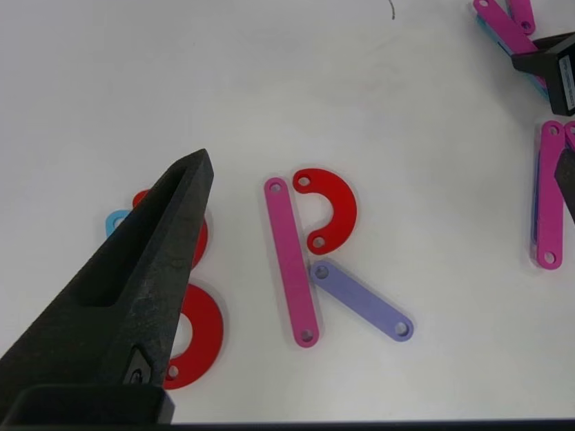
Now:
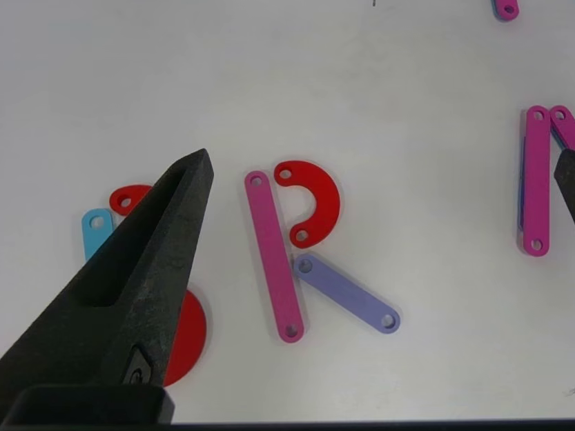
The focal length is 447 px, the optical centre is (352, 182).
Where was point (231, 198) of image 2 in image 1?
[250, 204]
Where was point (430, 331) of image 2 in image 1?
[442, 340]
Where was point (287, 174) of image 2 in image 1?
[305, 181]
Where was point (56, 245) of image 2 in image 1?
[79, 245]
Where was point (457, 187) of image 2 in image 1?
[471, 199]
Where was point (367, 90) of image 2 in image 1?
[385, 101]
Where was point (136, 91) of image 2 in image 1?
[160, 97]
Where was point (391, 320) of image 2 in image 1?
[404, 328]
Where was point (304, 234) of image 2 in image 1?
[320, 241]
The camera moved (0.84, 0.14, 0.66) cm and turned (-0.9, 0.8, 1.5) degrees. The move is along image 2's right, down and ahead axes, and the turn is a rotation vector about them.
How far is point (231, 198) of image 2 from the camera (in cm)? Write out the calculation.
In image 1: (250, 204)
Lens distortion: small
Corrected for the turn = (250, 204) rotated by (0.9, -0.8, -1.5) degrees = (244, 200)
Disparity in x = 244 - 231 = 13 px
Pixels from centre = 244 - 352 = -108 px
Depth = (focal length × move right - pixels from centre × move ahead) / disparity = (447 × 0.84 - (-108) × 0.66) / 13 = (375.48 - (-71.28)) / 13 = 446.76 / 13 = 34.4 cm
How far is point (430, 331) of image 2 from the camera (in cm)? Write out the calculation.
In image 1: (442, 340)
Lens distortion: small
Corrected for the turn = (442, 340) rotated by (0.9, -0.8, -1.5) degrees = (439, 329)
Disparity in x = 439 - 430 = 9 px, too small to triangulate
Depth by eye ≈ 32.3 cm
